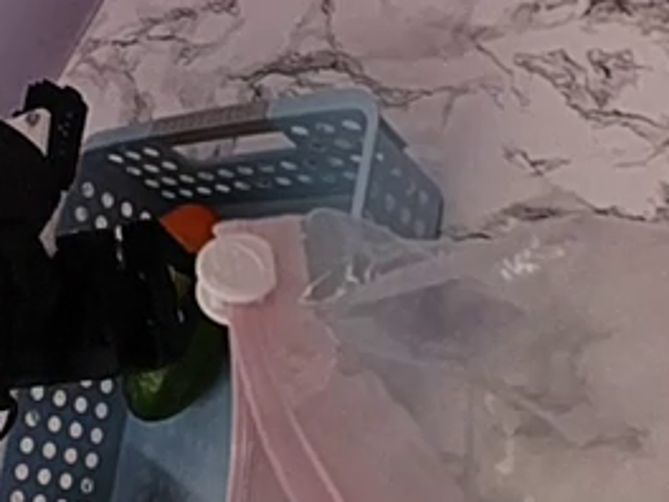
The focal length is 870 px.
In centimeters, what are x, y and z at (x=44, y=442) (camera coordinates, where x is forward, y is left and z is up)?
(46.0, 16.2, -10.3)

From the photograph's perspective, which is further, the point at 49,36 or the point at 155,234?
the point at 49,36

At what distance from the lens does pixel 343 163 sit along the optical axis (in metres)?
0.44

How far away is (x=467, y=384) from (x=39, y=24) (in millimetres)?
551

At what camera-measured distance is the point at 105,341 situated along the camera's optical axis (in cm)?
37.2

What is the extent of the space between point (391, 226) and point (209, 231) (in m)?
0.13

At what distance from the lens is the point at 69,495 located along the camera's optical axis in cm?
47.1

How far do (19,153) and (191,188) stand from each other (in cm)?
22.1

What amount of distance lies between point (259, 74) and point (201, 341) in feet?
0.62

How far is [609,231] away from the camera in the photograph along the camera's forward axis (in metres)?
0.39

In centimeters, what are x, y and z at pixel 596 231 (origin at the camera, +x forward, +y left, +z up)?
(39.0, -12.0, 1.0)

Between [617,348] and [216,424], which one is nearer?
[617,348]

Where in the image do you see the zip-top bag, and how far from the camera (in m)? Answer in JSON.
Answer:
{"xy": [596, 330], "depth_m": 0.367}

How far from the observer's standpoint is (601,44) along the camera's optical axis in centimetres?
42.7

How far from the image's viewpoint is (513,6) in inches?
18.33

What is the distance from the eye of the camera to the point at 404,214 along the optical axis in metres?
0.41

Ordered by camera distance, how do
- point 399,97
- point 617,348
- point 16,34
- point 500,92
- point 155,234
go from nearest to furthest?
point 617,348
point 155,234
point 500,92
point 399,97
point 16,34

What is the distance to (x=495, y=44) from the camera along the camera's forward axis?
0.46 meters
